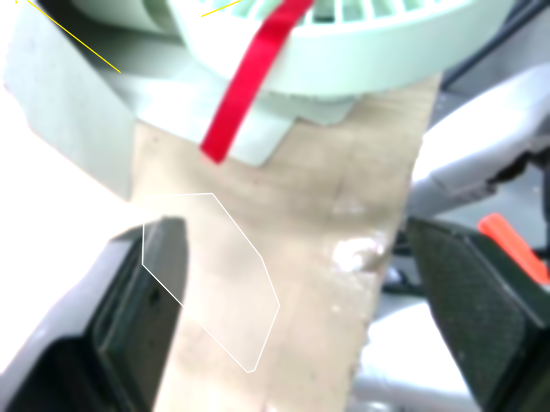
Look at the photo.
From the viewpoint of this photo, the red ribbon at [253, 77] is 10.2 cm away.
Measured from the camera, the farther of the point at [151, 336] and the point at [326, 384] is the point at [326, 384].
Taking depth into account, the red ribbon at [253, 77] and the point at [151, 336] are 7.6 cm apart.
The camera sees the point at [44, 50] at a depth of 12.3 cm.
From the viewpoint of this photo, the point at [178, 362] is 11.5 cm away.
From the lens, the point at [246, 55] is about 10.1 cm away.
